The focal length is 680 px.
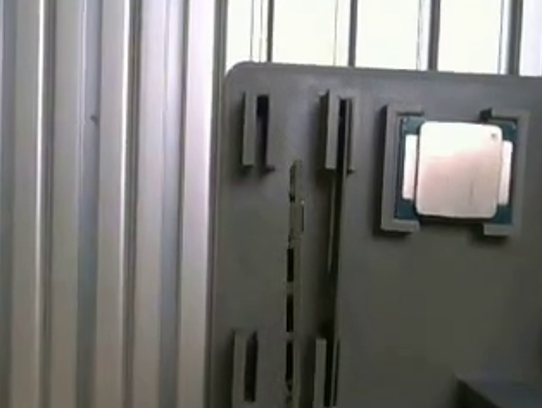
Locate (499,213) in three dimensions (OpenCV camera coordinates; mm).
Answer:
(104, 5, 317)

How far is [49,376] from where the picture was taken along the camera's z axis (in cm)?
31.5

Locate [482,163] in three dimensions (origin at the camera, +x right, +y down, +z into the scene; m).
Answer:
(0.095, -0.018, 0.314)

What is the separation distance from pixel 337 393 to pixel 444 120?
13.6 centimetres

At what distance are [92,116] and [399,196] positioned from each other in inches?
5.89

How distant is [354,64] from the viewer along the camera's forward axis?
33.3 cm

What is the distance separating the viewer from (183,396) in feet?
1.049

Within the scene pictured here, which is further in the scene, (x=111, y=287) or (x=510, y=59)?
(x=510, y=59)

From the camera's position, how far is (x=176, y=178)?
1.073 feet

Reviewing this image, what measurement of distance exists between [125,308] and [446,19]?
0.206 metres

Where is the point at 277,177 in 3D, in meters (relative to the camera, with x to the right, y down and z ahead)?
(0.002, -0.012, 0.321)

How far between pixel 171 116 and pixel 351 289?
11.8 centimetres

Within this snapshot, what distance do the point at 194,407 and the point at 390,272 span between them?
11.4cm

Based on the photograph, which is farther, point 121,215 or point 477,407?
point 121,215

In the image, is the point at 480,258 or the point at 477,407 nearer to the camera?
the point at 477,407

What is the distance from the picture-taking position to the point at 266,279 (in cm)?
31.9

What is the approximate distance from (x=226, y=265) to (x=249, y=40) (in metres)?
0.107

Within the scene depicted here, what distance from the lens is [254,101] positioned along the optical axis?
0.300 m

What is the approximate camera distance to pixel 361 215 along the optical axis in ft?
1.060

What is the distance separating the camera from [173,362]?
0.320m

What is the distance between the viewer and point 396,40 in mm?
335
